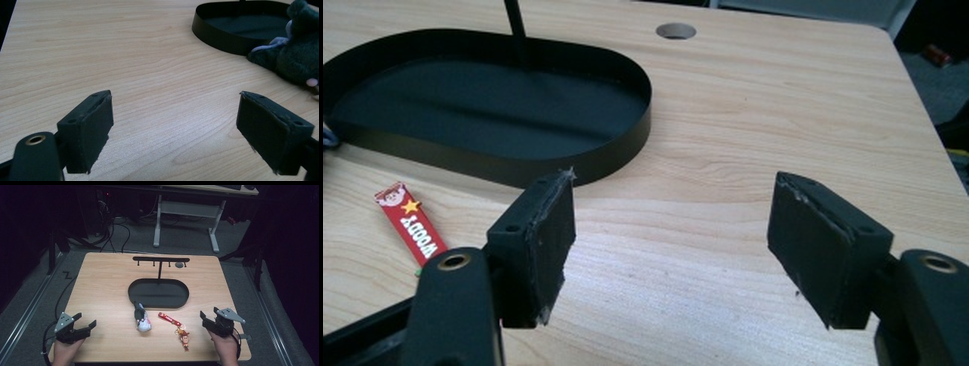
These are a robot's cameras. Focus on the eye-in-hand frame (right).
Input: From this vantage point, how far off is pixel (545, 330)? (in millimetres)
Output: 167
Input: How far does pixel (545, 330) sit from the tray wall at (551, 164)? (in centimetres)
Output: 9.8
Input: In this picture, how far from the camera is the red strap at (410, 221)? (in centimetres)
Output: 19.8
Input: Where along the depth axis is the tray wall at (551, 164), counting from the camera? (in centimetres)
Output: 21.2
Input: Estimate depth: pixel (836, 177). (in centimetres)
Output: 23.8
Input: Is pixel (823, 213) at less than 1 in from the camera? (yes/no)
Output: No.
